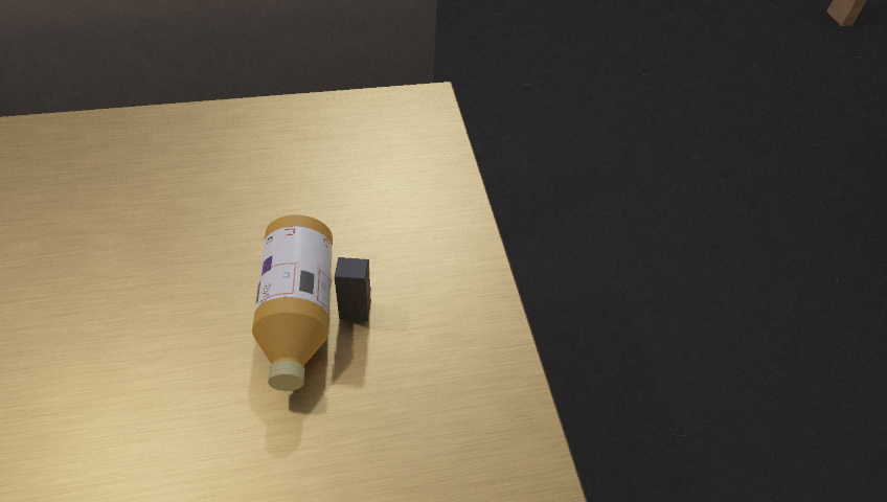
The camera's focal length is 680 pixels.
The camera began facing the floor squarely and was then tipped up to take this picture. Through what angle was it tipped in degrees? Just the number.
39
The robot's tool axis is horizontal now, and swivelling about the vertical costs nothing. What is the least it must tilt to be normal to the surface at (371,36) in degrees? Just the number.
0
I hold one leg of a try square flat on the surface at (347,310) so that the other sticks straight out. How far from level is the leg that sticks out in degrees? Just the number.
0
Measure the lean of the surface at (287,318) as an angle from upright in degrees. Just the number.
58
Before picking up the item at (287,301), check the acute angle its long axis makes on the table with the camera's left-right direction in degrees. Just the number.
86
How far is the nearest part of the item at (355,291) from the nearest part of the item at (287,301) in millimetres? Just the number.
7
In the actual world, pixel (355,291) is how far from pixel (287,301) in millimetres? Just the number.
64
